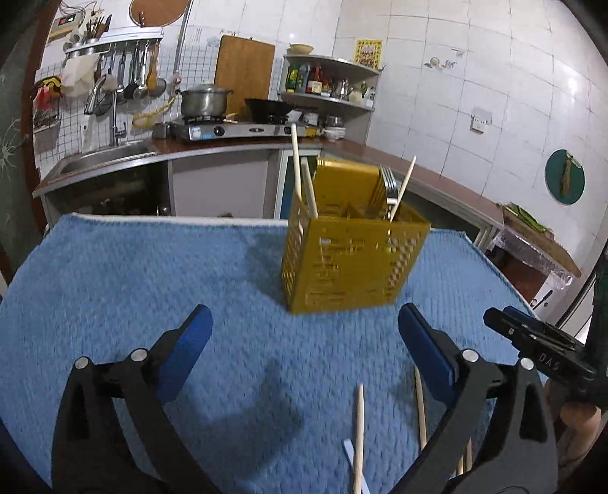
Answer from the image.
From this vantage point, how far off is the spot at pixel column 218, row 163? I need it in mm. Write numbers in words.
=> One thousand ten millimetres.
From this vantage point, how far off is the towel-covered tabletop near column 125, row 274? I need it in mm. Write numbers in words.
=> Two hundred fifty-six millimetres.
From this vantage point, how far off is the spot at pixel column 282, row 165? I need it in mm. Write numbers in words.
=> One thousand two hundred thirty-four millimetres.
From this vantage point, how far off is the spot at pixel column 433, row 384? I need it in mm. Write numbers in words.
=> Sixty-seven millimetres.
